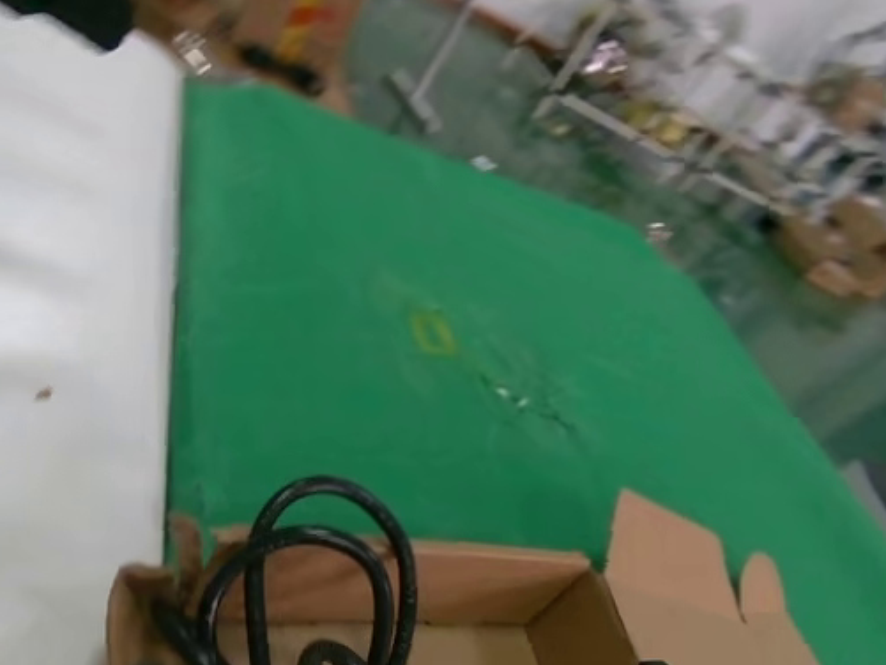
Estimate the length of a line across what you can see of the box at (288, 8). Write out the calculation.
Physical span ≈ 26.0 cm
Edges: (248, 0), (352, 21)
Apparent span = √((352 − 248)² + (21 − 0)²) = 106 px
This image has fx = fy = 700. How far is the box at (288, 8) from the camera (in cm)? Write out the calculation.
Distance from the camera = focal length × physical span ÷ apparent span = 700 × 26.0 ÷ 106 = 171.7 cm
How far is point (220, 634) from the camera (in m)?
0.262
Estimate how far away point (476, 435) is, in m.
0.424
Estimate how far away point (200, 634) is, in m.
0.216
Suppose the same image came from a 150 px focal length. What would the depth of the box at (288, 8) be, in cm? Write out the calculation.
Distance from the camera = focal length × physical span ÷ apparent span = 150 × 26.0 ÷ 106 = 36.8 cm
